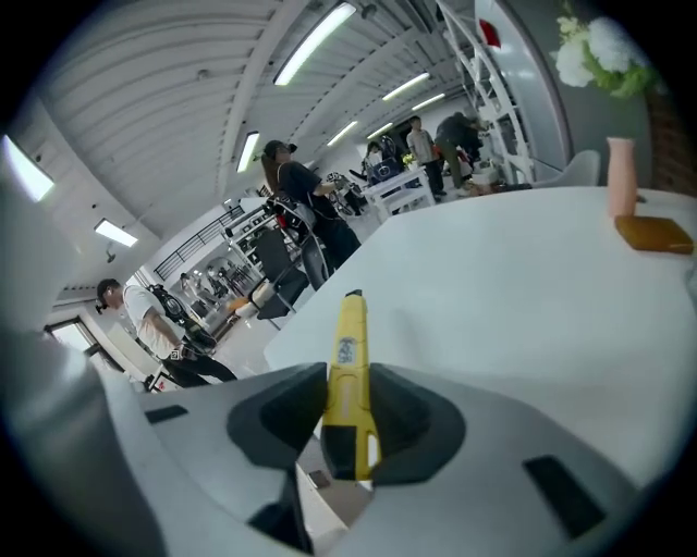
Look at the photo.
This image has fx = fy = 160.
For pixel (230, 181) versus pixel (449, 226), the deeper object is pixel (230, 181).
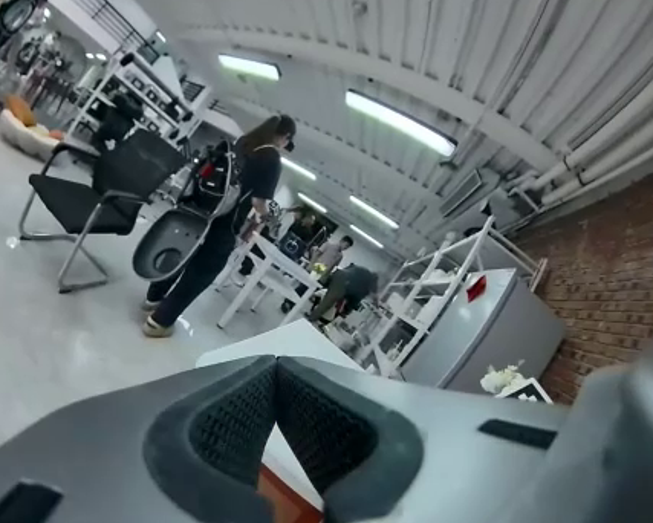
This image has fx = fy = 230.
For pixel (410, 49) versus pixel (133, 165), the deeper object is pixel (410, 49).
